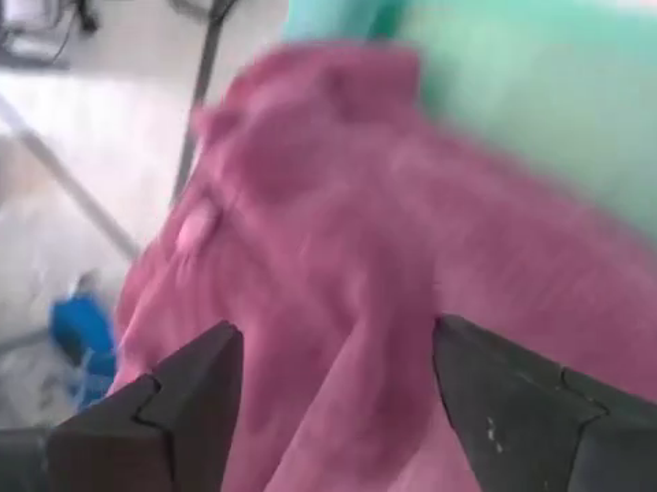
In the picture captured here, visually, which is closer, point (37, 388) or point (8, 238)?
point (37, 388)

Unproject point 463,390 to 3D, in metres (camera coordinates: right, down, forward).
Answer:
(0.027, 0.029, 0.092)

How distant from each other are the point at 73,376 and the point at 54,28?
1.73 meters

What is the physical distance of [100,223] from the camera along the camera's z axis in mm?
2124

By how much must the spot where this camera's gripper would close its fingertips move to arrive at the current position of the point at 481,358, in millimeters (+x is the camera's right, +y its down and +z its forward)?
(27, 1, -25)

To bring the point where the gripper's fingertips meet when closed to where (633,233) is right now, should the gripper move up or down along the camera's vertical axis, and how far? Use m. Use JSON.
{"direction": "up", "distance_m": 0.025}

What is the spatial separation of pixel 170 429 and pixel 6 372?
288.5cm

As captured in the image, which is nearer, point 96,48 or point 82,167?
point 96,48

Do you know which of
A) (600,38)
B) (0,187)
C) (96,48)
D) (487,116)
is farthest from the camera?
(0,187)

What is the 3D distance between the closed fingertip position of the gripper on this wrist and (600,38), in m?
0.14

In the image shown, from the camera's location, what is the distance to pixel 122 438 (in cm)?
4.7

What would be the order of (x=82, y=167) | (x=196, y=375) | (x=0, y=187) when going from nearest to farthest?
(x=196, y=375) → (x=82, y=167) → (x=0, y=187)

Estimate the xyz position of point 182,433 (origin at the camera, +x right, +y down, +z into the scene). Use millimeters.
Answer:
(-22, 28, 63)

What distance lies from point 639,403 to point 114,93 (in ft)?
7.04

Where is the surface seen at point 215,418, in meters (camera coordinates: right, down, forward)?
(-0.021, 0.032, 0.080)

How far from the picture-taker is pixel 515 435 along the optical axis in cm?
7.5

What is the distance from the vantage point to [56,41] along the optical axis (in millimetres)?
2036

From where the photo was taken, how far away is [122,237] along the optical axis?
2.02 meters

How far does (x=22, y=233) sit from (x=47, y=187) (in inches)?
23.66

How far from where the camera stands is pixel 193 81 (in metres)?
1.53

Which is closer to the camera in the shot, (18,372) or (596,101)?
(596,101)

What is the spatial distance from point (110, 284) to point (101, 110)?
0.86 metres

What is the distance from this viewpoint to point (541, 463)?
2.74 inches

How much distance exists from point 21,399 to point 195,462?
291.8 cm

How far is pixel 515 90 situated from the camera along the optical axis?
0.605ft

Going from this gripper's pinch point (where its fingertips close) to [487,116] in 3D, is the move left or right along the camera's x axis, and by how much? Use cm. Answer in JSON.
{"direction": "right", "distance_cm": 6.6}

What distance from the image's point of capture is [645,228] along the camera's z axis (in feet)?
0.55
